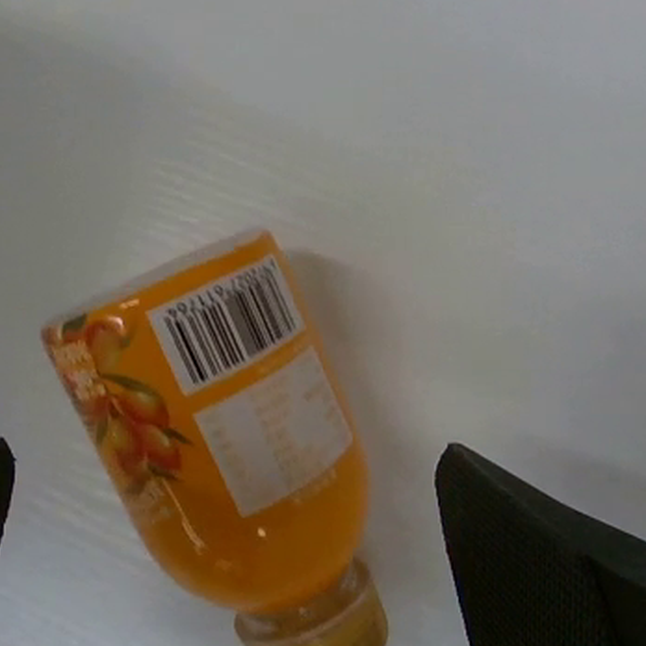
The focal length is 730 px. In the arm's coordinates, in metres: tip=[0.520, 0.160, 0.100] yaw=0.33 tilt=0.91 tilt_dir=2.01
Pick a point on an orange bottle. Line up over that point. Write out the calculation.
Orange bottle: pixel (203, 388)
Going straight down, the gripper lands at: (227, 454)
Offset right in the image ≈ -0.005 m
Offset up in the image ≈ 0.014 m
Image right, in the arm's axes = (cos(yaw), sin(yaw)) = (cos(0.33), sin(0.33)) = (0.946, 0.324)
Image up, in the arm's axes = (-sin(yaw), cos(yaw)) = (-0.324, 0.946)
Move = offset right × image right + offset up × image up = -0.005 × (0.946, 0.324) + 0.014 × (-0.324, 0.946) = (-0.009, 0.012) m
Goal = tip + move = (0.520, 0.160) + (-0.009, 0.012) = (0.511, 0.172) m
Distance to move = √((-0.009)² + 0.012²) = 0.015 m
Lined up before the move (within 0.02 m)? 0.015 < 0.02, so yes
